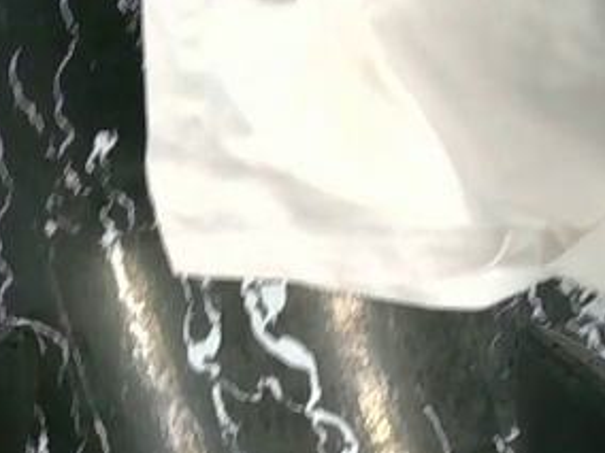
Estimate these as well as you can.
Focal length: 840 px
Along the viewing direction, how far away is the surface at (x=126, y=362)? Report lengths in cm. Roughly 41.6 cm.
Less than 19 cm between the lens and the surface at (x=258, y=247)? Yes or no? No.
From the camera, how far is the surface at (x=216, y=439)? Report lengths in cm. Roughly 40.7 cm.
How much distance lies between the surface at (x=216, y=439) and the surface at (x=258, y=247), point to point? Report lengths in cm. Roughly 10.8 cm.
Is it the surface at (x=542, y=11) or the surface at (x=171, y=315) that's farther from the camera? The surface at (x=171, y=315).
